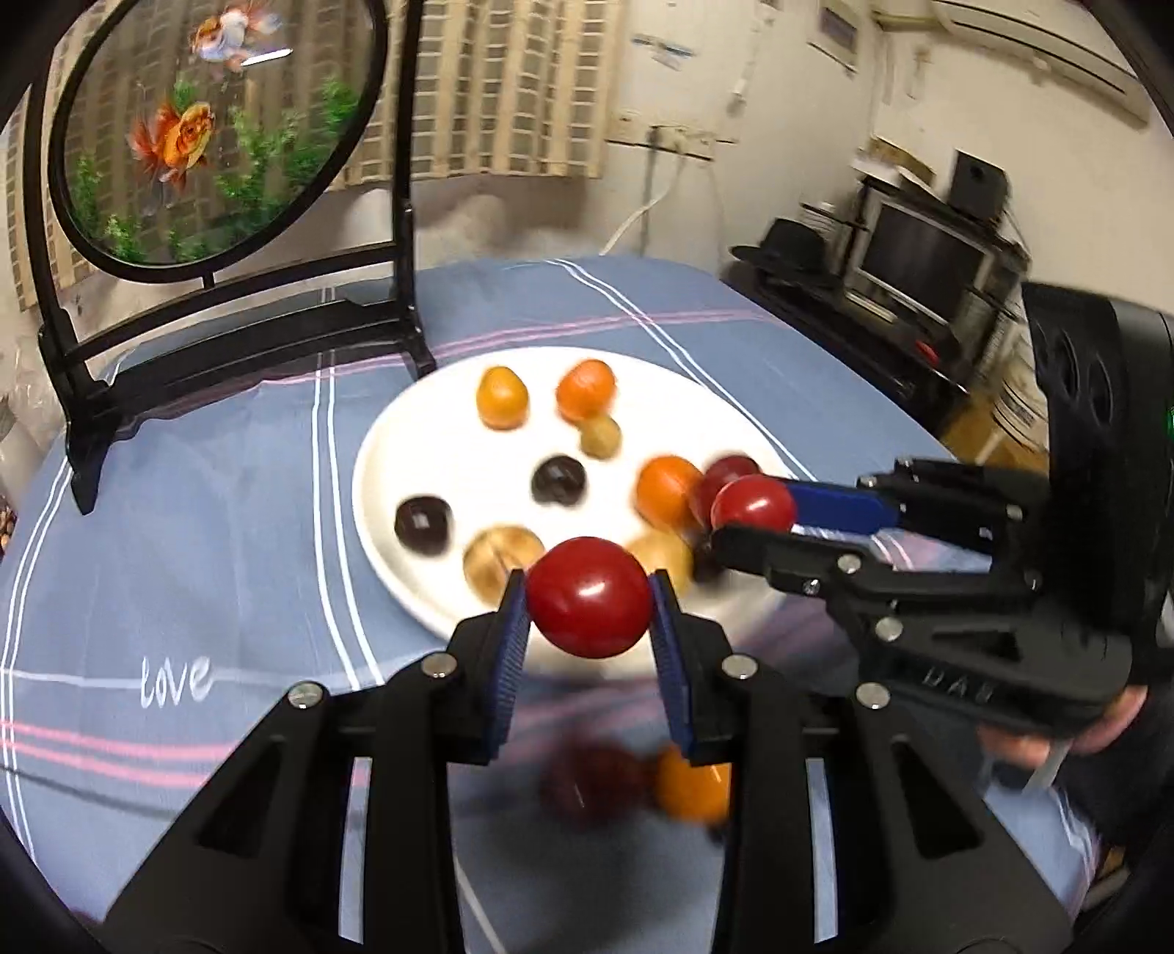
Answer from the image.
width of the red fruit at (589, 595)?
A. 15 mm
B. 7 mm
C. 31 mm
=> C. 31 mm
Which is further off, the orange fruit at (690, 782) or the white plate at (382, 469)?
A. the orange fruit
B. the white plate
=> B. the white plate
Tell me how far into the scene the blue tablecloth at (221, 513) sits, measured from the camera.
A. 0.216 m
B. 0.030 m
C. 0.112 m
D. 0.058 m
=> A. 0.216 m
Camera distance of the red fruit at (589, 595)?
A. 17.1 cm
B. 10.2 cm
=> B. 10.2 cm
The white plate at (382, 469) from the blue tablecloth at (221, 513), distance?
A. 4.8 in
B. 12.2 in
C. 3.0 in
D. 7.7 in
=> A. 4.8 in
